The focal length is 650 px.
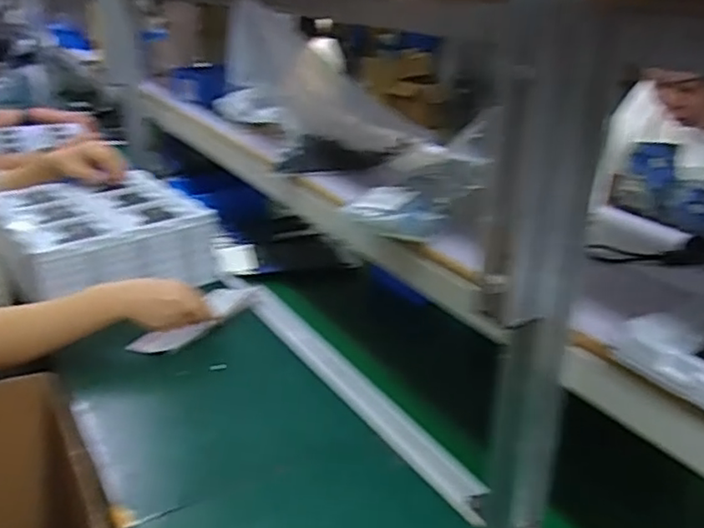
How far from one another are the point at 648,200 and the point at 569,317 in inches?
33.20

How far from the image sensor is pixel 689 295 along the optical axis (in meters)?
0.572

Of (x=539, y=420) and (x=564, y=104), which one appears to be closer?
(x=564, y=104)

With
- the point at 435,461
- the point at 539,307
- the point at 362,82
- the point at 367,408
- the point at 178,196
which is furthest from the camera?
the point at 178,196

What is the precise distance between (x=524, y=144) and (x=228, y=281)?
2.487 feet

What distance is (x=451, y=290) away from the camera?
0.687 metres

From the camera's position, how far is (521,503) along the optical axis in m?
0.604

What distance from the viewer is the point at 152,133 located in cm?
149.5

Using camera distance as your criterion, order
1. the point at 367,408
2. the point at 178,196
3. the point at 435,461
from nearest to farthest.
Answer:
the point at 435,461 → the point at 367,408 → the point at 178,196

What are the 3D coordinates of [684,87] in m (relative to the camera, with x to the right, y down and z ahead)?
(0.559, -0.297, 1.089)

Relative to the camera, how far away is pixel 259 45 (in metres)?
0.944

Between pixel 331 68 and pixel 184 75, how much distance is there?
0.515 metres

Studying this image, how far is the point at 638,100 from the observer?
124.8 cm

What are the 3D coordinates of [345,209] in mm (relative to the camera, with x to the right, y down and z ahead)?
(-8, -62, 744)

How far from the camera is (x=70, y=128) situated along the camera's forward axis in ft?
5.971

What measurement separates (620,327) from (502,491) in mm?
200

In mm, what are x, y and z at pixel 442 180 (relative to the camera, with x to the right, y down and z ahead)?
(127, -118, 914)

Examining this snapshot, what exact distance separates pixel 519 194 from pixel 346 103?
556mm

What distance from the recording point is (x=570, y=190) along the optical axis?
18.93 inches

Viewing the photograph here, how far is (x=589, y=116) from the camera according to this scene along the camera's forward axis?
1.533 feet

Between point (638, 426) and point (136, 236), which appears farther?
point (136, 236)

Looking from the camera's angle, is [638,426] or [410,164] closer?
[638,426]

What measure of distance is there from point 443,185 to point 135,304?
44.8 centimetres
